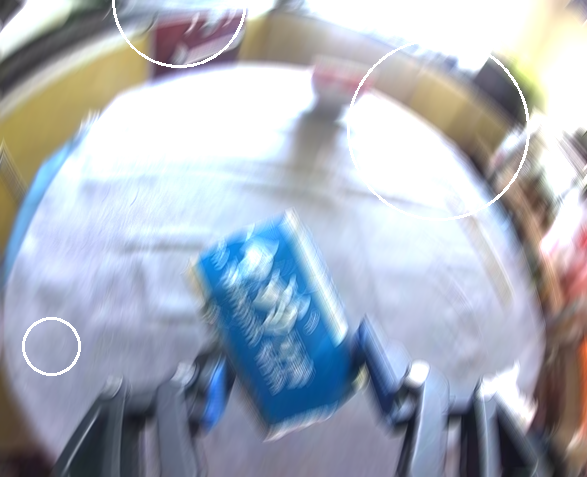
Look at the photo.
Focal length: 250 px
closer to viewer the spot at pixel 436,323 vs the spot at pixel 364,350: the spot at pixel 364,350
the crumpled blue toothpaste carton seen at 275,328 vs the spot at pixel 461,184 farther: the spot at pixel 461,184
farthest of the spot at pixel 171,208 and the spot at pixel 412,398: the spot at pixel 171,208
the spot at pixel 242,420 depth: 0.154 m
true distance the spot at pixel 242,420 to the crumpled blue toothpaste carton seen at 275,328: 0.128 m
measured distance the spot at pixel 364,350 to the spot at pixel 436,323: 0.213 m
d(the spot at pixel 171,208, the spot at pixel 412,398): 0.263 m
